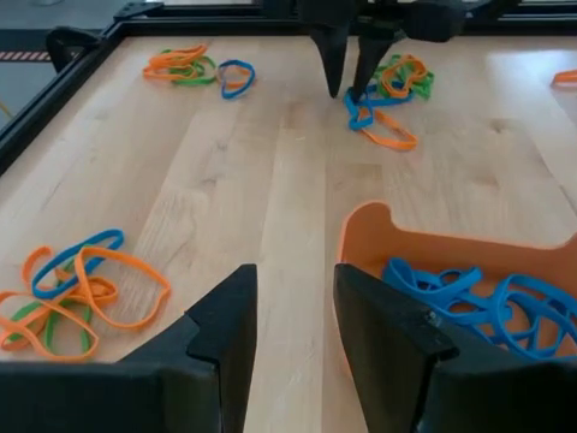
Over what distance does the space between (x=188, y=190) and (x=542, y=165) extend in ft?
0.999

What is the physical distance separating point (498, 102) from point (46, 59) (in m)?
2.799

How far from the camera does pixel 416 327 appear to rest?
0.071m

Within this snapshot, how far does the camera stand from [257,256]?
0.912ft

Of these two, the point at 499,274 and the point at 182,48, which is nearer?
the point at 499,274

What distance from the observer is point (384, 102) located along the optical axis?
414 mm

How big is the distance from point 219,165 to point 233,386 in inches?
11.71

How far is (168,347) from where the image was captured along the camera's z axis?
0.197 ft

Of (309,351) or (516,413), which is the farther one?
(309,351)

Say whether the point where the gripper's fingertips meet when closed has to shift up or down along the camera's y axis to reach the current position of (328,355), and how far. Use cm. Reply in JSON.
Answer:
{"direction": "down", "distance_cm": 6.1}

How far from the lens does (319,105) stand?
0.421m

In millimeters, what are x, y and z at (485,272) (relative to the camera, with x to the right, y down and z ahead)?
(121, 35, 249)

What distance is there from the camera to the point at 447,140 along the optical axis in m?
0.375

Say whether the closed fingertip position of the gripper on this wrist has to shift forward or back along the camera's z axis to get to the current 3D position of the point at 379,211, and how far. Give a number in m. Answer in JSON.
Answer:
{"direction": "forward", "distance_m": 0.124}

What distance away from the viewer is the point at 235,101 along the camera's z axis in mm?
429

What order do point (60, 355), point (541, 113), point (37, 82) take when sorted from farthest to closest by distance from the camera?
point (37, 82) > point (541, 113) > point (60, 355)

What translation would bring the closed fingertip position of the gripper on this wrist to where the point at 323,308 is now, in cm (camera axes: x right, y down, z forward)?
(2.0, 3.8, 13.9)

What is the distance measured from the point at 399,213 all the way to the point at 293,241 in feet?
0.284

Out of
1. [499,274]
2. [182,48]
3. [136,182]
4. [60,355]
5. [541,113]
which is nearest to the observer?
[60,355]

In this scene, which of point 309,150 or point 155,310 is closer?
point 155,310

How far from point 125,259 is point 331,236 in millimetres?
148

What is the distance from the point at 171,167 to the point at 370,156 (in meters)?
0.181

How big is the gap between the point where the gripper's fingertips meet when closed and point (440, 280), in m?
0.163

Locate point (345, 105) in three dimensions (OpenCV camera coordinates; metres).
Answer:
(0.060, -0.118, 0.421)

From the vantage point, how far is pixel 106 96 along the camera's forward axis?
1.451 feet

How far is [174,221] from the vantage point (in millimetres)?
302

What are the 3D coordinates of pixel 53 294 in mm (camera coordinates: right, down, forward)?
(-148, 49, 233)
